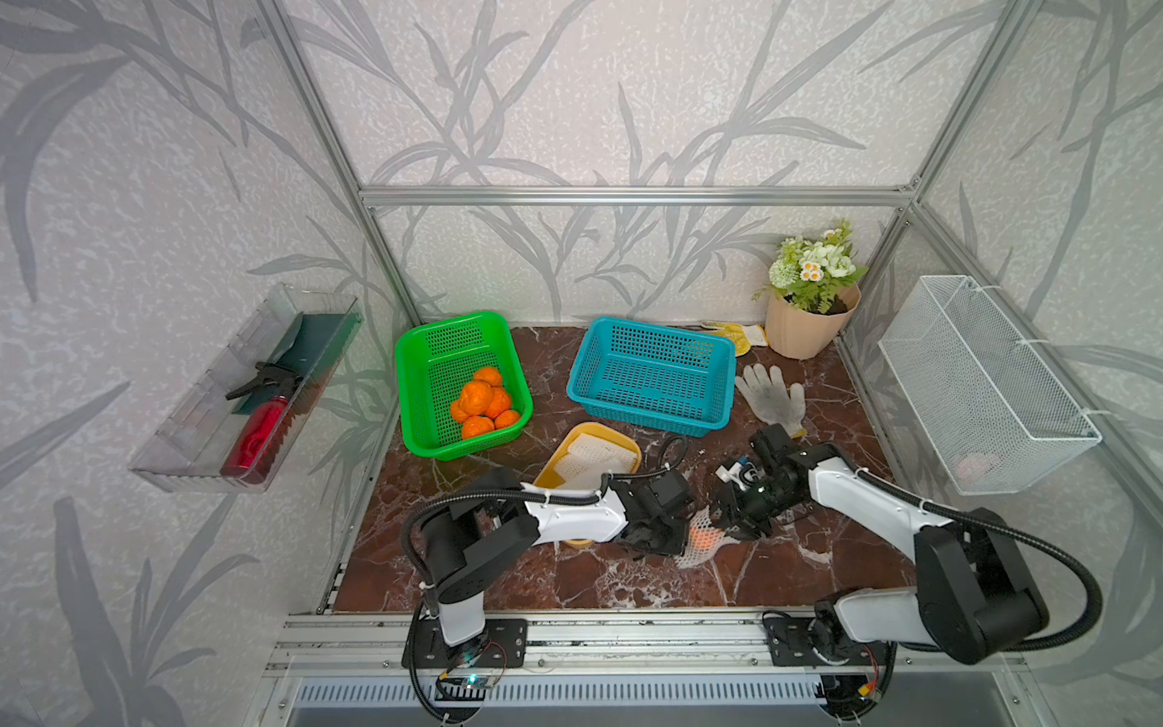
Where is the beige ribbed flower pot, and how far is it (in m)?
(794, 331), 1.075 m
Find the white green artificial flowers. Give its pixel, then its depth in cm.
(816, 274), 88.3 cm
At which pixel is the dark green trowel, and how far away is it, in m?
(323, 341), 0.700 m
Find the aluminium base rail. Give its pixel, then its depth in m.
(713, 667), 0.737 m
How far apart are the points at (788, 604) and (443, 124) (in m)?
1.101
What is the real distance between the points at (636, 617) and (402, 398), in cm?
65.1
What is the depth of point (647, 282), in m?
1.170
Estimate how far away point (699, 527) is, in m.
0.787
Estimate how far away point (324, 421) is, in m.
0.886
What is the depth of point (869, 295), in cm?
114.7
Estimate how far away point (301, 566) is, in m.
0.822
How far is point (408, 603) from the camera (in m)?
0.792
